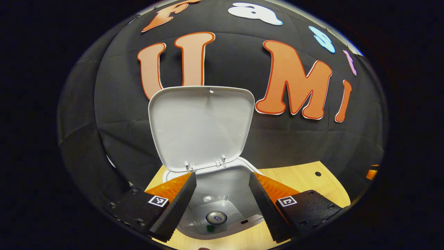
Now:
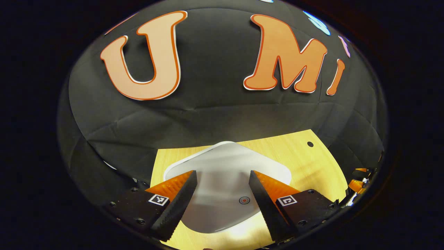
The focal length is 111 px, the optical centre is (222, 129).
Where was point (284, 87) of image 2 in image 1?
[292, 113]
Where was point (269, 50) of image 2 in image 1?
[277, 75]
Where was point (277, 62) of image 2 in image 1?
[285, 87]
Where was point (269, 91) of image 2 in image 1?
[279, 116]
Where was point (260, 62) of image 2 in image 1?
[270, 87]
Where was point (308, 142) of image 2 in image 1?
[316, 172]
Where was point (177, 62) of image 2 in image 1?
[203, 81]
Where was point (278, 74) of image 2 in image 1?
[286, 99]
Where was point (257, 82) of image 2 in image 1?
[267, 106]
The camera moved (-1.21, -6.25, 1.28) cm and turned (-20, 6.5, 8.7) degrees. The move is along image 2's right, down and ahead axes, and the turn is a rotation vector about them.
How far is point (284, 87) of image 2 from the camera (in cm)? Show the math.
Match in image 1: (292, 113)
Lens distortion: too large to triangulate
Depth by eye ≈ 32.7 cm
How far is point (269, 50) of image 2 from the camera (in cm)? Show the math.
Match in image 1: (277, 75)
Lens distortion: too large to triangulate
Depth by eye ≈ 21.1 cm
